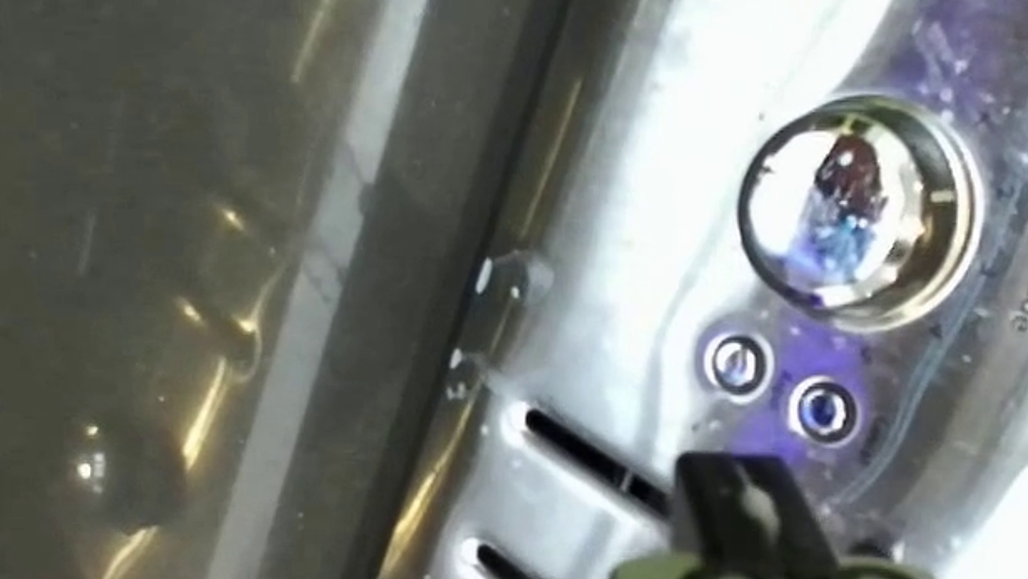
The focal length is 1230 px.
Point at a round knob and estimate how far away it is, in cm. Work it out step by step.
Position in the image: (856, 189)
Endpoints: (754, 162), (969, 255)
Size in pixels = sqrt((969 - 754)^2 + (255 - 162)^2) = 234 px
Real size: about 3.9 cm
Distance = focal length * real size / size in pixels = 1230 * 3.9 / 234 = 20.5 cm
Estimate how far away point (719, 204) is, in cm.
22.9
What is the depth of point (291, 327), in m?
0.280
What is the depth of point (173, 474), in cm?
27.9
